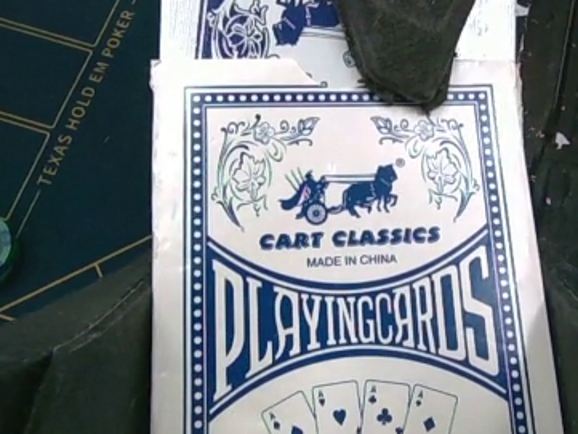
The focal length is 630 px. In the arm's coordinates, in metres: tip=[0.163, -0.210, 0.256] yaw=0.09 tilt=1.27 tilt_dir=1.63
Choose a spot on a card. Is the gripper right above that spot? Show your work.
Card: at (335, 402)
Spot straight below the gripper: (356, 240)
Offset right in the image ~ -0.006 m
Offset up in the image ~ -0.038 m
Image right, in the arm's axes = (cos(yaw), sin(yaw)) = (cos(0.09), sin(0.09)) = (0.996, 0.090)
Image up, in the arm's axes = (-sin(yaw), cos(yaw)) = (-0.090, 0.996)
Move = offset right * image right + offset up * image up = -0.006 * (0.996, 0.090) + (-0.038) * (-0.090, 0.996) = (-0.003, -0.038) m
Goal = tip + move = (0.163, -0.210) + (-0.003, -0.038) = (0.160, -0.248) m
Length of the move = sqrt((-0.003)**2 + (-0.038)**2) = 0.038 m
Lined up (within 0.02 m)? 0.038 >= 0.02, so no
